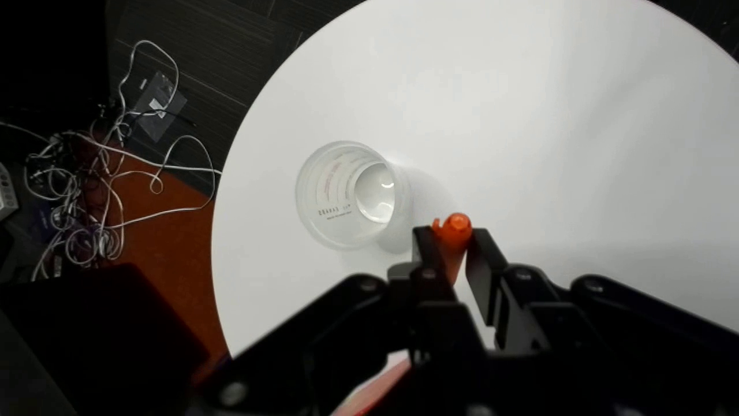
Q: which is deeper pixel (36, 370) or pixel (391, 82)
A: pixel (36, 370)
Q: which is deeper pixel (120, 234) or pixel (579, 253)
A: pixel (120, 234)
Q: which is deeper pixel (171, 223) or pixel (499, 181)
A: pixel (171, 223)
Q: Pixel (194, 251) is how far from the camera (cm)? Digits only.
A: 146.5
